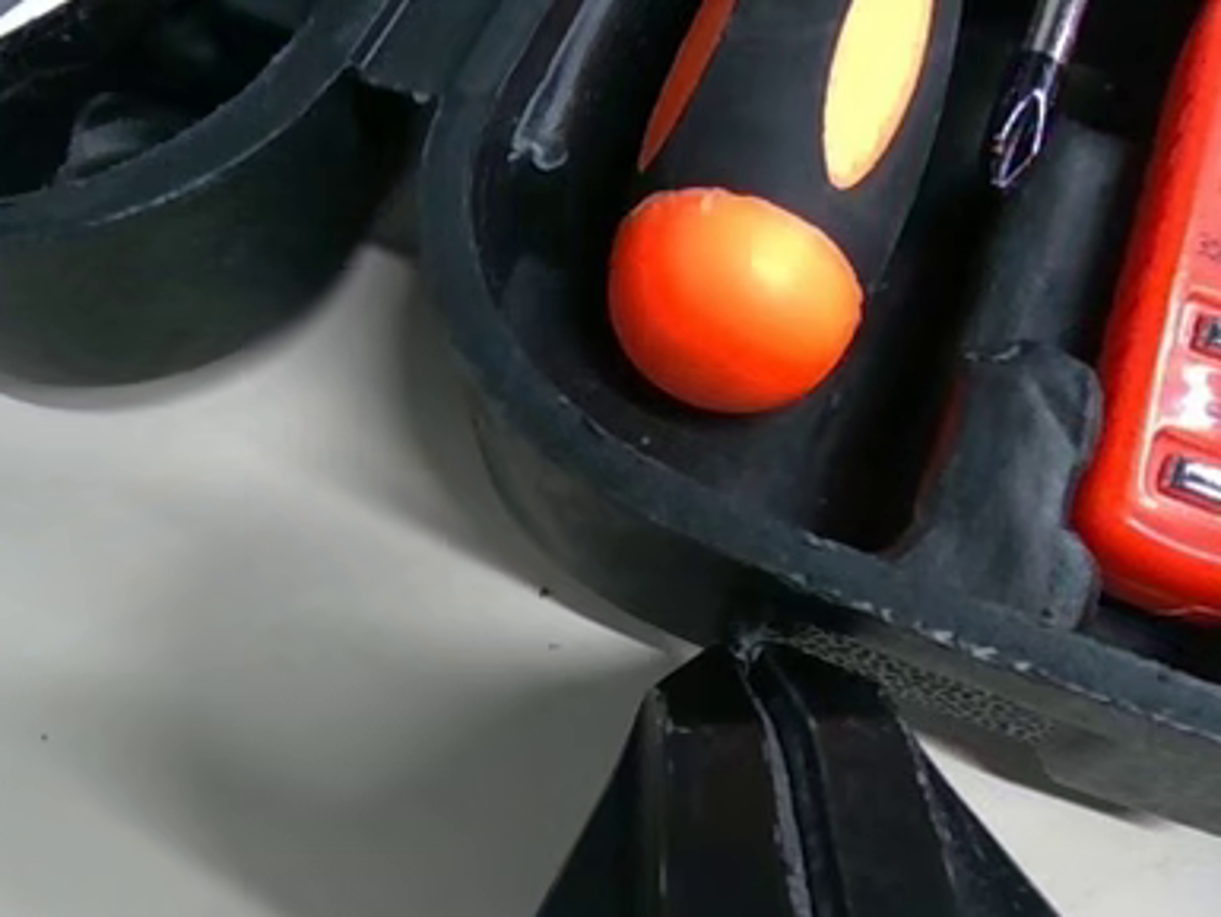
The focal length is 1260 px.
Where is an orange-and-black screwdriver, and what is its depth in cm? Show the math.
Pixel: (794, 122)
Edge pixels: (671, 79), (924, 163)
Apparent span = sqrt((924 - 671)^2 + (163 - 79)^2) = 267 px
Actual span: about 2.2 cm
Depth = focal length * actual span / apparent span = 1260 * 2.2 / 267 = 10.4 cm
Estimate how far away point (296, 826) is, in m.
0.099
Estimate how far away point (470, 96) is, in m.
0.094
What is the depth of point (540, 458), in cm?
8.5
